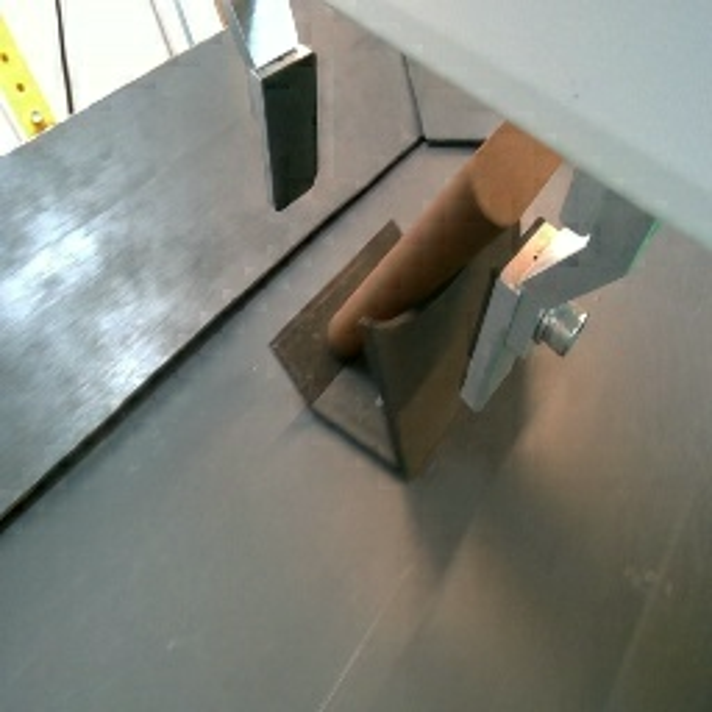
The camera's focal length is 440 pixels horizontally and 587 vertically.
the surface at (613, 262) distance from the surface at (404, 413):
5.0 inches
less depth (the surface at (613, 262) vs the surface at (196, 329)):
the surface at (613, 262)
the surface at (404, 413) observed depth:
8.1 inches
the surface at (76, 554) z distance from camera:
10.4 inches
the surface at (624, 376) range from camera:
8.6 inches
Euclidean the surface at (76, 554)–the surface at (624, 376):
12.7 inches
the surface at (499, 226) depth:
5.9 inches
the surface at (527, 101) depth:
2.7 inches
